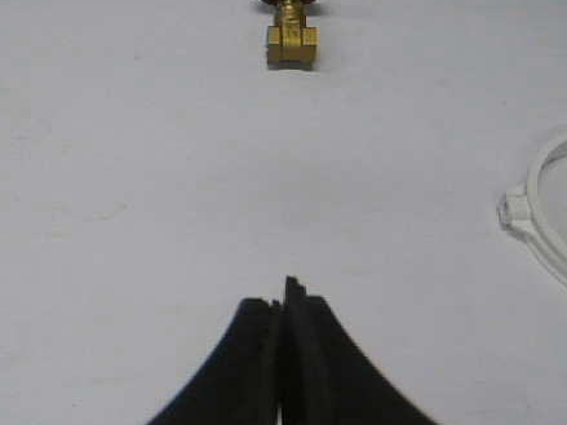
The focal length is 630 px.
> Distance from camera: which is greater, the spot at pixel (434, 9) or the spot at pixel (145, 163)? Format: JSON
{"value": "spot at pixel (434, 9)"}
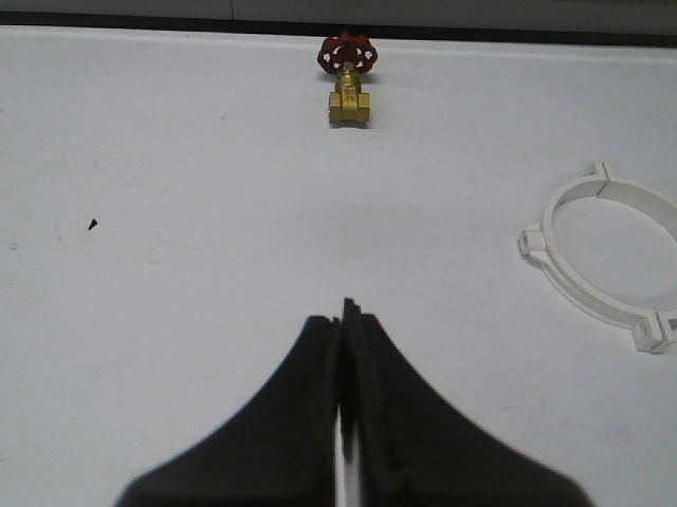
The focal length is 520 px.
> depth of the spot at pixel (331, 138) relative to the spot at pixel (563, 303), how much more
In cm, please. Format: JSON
{"value_cm": 7.8}
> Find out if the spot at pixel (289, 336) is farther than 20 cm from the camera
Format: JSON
{"value": true}
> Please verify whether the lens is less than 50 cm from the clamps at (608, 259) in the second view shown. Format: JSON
{"value": true}
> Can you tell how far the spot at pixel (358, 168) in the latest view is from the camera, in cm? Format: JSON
{"value_cm": 42.2}
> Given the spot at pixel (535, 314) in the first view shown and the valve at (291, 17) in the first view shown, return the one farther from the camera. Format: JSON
{"value": "valve at (291, 17) in the first view shown"}
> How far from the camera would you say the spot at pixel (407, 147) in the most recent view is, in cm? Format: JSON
{"value_cm": 43.9}
